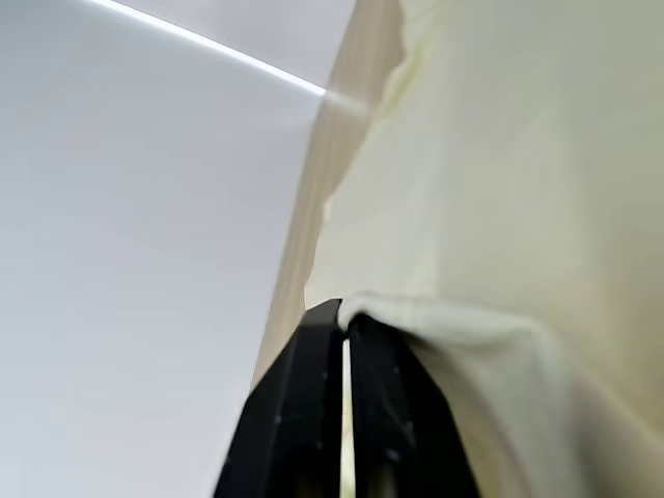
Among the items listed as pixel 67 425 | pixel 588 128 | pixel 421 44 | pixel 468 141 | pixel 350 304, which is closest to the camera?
pixel 350 304

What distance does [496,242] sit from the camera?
13.5 centimetres

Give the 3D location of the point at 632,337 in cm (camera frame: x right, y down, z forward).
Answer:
(8.6, 2.0, 9.1)

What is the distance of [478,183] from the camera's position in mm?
153

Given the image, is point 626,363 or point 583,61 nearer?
point 626,363

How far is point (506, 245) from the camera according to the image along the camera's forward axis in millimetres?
131

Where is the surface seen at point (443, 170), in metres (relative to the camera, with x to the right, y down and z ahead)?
(0.060, -0.055, 0.177)

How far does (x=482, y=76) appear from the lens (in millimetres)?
173

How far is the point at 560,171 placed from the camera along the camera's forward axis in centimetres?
12.2

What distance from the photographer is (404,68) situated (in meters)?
0.260

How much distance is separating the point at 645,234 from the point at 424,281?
8.2 cm

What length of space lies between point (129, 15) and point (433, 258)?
3.282 feet

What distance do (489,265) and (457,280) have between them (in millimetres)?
15

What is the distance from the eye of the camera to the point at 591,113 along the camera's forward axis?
120 mm

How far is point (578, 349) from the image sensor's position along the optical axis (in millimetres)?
97

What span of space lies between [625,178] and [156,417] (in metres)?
0.632

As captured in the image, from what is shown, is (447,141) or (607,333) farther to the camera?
(447,141)

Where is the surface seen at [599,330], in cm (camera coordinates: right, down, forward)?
(8.0, 1.9, 9.6)

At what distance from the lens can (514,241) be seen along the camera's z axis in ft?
0.425

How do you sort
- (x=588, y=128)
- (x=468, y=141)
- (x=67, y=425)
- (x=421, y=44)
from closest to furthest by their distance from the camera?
(x=588, y=128), (x=468, y=141), (x=421, y=44), (x=67, y=425)

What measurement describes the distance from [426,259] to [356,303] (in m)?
0.093

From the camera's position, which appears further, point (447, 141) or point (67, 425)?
point (67, 425)

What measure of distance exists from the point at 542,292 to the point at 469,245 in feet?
0.130
